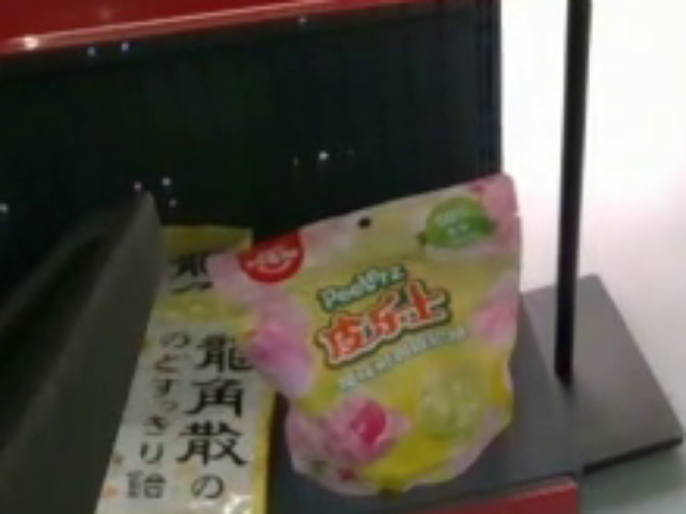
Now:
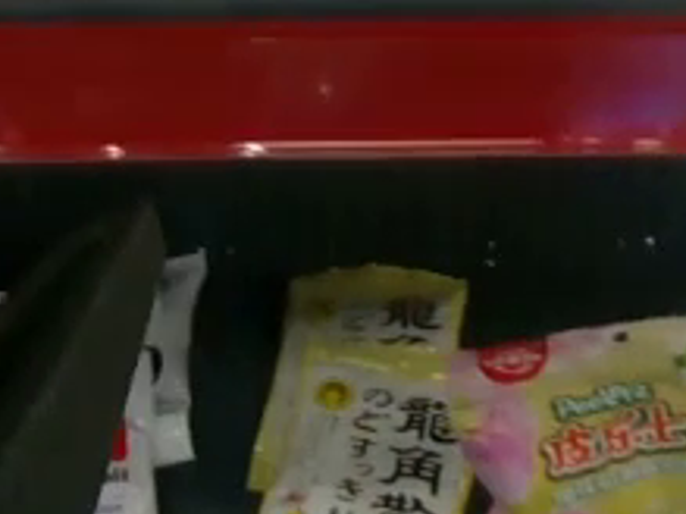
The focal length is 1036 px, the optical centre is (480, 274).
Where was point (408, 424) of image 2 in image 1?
[207, 360]
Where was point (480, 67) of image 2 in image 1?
out of view
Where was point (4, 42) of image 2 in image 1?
out of view
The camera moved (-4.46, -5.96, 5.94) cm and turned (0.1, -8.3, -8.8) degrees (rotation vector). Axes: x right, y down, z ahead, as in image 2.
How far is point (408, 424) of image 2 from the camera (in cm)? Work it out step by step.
In image 1: (207, 360)
Lens distortion: small
Without the rotation = (207, 360) rotated by (-0.1, 8.3, 8.8) degrees = (352, 329)
Disparity in y = 329 - 424 = -95 px
Pixels from centre = 329 - 274 = 55 px
Depth = (focal length * move down - pixels from centre * move ahead) / disparity = (1036 * (-5.96) - 55 * 5.94) / (-95) = (-6174.56 - 326.7) / (-95) = -6501.26 / (-95) = 68.4 cm
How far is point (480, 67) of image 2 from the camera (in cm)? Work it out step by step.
In image 1: out of view, so can't triangulate
Depth ≈ 29.6 cm
